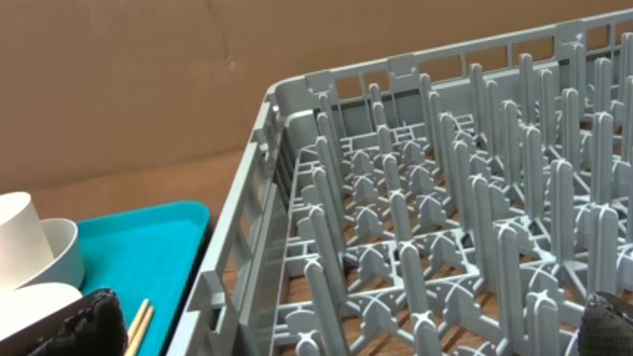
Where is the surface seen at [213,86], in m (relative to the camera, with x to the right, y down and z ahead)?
(-0.131, -0.117, 0.614)

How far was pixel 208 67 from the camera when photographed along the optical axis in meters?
0.602

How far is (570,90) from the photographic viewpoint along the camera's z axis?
379 mm

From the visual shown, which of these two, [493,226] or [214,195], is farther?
[214,195]

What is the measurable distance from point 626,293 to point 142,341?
34.3 centimetres

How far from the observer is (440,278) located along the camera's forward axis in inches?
14.07

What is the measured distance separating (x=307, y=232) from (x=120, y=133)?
14.15 inches

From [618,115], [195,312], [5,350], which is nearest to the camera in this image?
[5,350]

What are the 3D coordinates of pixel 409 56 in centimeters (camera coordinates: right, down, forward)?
(10.4, -13.5, 51.9)

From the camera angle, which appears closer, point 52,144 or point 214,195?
point 214,195

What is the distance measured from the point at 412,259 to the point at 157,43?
46.4cm

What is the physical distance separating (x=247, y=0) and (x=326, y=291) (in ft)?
1.342

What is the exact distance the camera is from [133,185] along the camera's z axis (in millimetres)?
640

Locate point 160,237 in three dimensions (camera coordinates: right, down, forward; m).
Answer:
(-0.158, 0.059, 0.506)

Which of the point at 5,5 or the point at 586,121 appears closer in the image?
the point at 586,121

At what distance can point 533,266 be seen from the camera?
332mm

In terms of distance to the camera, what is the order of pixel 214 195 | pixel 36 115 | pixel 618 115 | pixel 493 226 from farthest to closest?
pixel 36 115 > pixel 214 195 > pixel 618 115 > pixel 493 226

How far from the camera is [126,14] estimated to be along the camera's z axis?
0.573 metres

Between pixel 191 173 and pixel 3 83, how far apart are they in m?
0.263

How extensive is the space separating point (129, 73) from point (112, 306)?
1.874 ft

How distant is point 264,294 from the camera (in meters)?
0.331

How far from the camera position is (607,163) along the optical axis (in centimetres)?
35.1

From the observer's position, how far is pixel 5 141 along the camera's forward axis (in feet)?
2.192
